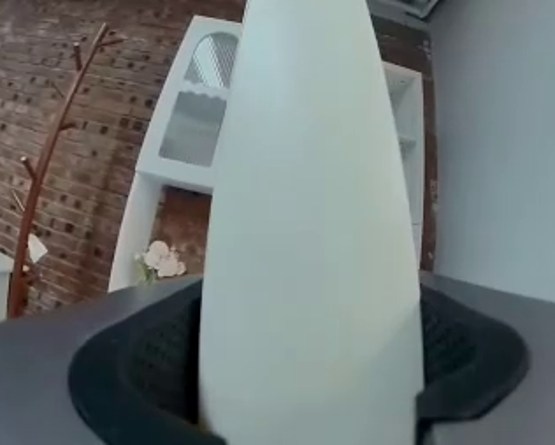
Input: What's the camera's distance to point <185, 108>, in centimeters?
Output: About 82.2 centimeters
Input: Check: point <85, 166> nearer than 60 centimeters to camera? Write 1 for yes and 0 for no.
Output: 0
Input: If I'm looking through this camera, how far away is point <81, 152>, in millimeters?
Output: About 1090 millimeters
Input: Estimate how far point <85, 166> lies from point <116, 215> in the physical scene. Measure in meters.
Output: About 0.284 meters
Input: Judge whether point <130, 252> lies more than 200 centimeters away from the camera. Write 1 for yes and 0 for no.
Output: 0
